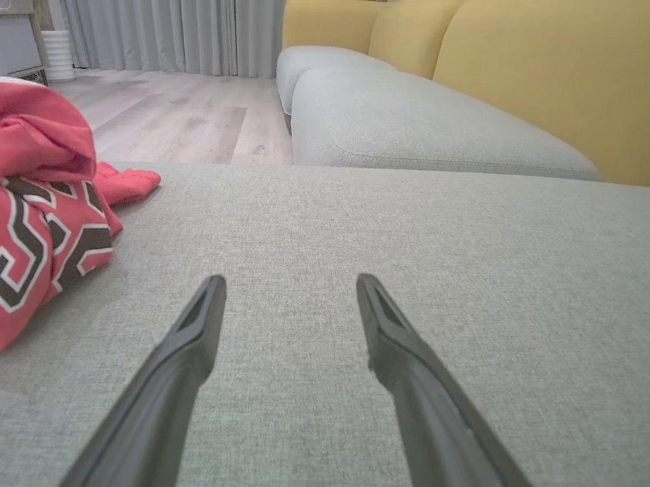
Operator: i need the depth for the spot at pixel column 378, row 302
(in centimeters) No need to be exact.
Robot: roughly 9 centimeters
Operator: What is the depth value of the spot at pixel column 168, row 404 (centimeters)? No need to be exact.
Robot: roughly 6 centimeters
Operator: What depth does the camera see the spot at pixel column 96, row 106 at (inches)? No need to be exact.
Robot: roughly 75 inches
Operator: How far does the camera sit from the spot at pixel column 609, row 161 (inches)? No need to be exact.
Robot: roughly 29 inches
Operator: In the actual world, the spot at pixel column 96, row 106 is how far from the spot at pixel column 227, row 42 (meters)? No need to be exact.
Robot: roughly 1.69 meters
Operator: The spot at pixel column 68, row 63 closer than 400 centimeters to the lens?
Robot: yes
